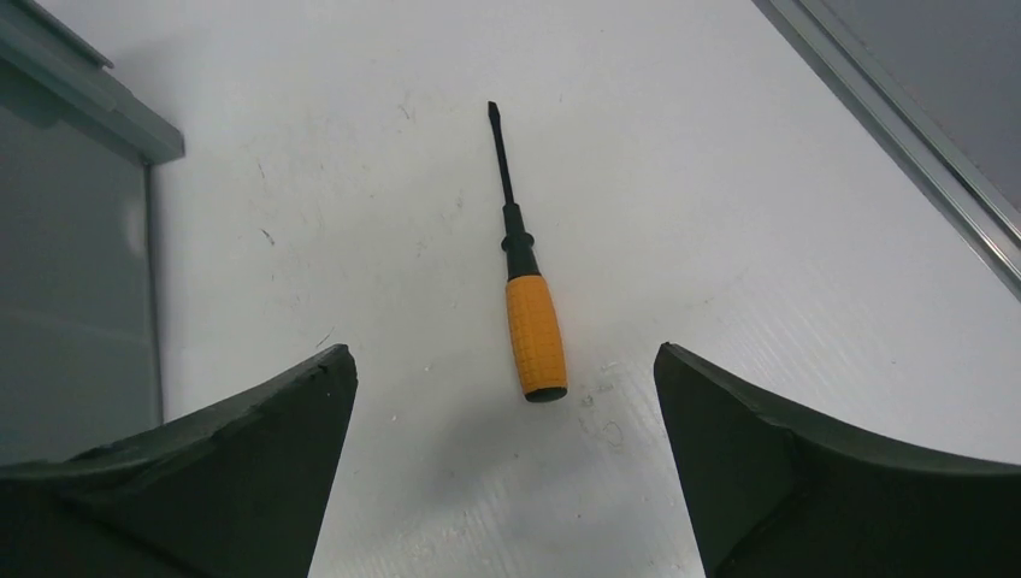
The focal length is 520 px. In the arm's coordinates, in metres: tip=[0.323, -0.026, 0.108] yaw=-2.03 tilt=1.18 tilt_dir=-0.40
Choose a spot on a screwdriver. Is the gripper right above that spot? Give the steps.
Screwdriver: at (537, 343)
Where the gripper would land: (532, 386)
Offset right in the picture: about 0.002 m
Offset up in the picture: about 0.018 m
Picture right, in the arm's axes = (cos(yaw), sin(yaw)) = (cos(-2.03), sin(-2.03)) = (-0.443, -0.896)
Picture up, in the arm's axes = (-sin(yaw), cos(yaw)) = (0.896, -0.443)
Move = offset right * picture right + offset up * picture up = 0.002 * (-0.443, -0.896) + 0.018 * (0.896, -0.443) = (0.015, -0.010) m
New position = tip + move = (0.323, -0.026) + (0.015, -0.010) = (0.338, -0.036) m
Distance to move = sqrt(0.015^2 + (-0.010)^2) = 0.018 m
Lined up (within 0.02 m)? 0.018 < 0.02, so yes
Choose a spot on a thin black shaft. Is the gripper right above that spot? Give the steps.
Thin black shaft: at (494, 111)
Where the gripper would land: (532, 386)
Offset right in the picture: about -0.020 m
Offset up in the picture: about 0.149 m
Picture right, in the arm's axes = (cos(yaw), sin(yaw)) = (cos(-2.03), sin(-2.03)) = (-0.443, -0.896)
Picture up, in the arm's axes = (-sin(yaw), cos(yaw)) = (0.896, -0.443)
Move = offset right * picture right + offset up * picture up = -0.020 * (-0.443, -0.896) + 0.149 * (0.896, -0.443) = (0.142, -0.048) m
New position = tip + move = (0.323, -0.026) + (0.142, -0.048) = (0.465, -0.074) m
Distance to move = sqrt(0.142^2 + (-0.048)^2) = 0.150 m
Lined up (within 0.02 m)? 0.150 >= 0.02, so no
